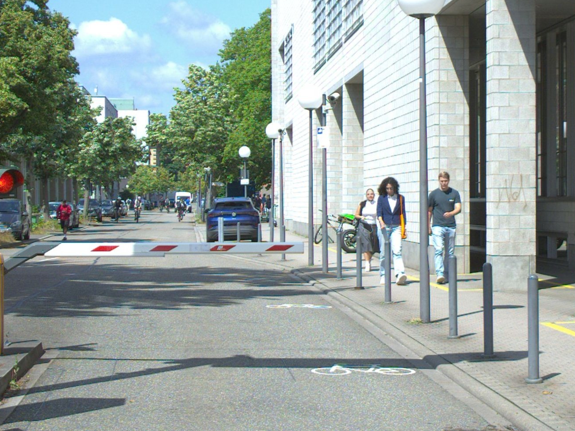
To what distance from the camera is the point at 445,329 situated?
16.7 meters

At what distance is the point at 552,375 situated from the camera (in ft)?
40.6

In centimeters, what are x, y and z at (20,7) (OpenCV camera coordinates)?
(-918, -711, 5199)

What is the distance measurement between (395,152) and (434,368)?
22042 mm

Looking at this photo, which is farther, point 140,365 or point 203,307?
point 203,307

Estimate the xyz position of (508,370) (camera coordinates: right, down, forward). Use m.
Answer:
(1.88, 1.31, 12.89)

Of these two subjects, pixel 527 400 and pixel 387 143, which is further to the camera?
pixel 387 143

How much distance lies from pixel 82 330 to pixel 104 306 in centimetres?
368

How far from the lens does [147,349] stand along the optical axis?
14.8 m

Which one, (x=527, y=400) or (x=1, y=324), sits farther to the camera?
(x=1, y=324)

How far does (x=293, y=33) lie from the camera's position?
7588cm

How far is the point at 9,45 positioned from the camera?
51.4m

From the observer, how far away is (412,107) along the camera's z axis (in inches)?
1272

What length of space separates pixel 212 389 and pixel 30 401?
1.52 metres

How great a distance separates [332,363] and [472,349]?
5.17 feet

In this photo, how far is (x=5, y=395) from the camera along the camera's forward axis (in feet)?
34.5

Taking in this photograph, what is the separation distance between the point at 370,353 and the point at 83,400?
427cm

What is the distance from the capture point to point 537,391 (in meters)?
11.6

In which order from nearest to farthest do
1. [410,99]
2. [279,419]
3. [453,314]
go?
1. [279,419]
2. [453,314]
3. [410,99]

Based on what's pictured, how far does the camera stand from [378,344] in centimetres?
1562

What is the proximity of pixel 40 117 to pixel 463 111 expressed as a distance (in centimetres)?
2843

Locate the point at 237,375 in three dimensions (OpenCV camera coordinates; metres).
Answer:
(-0.42, 1.33, 12.66)

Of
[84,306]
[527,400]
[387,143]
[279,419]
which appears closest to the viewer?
[279,419]
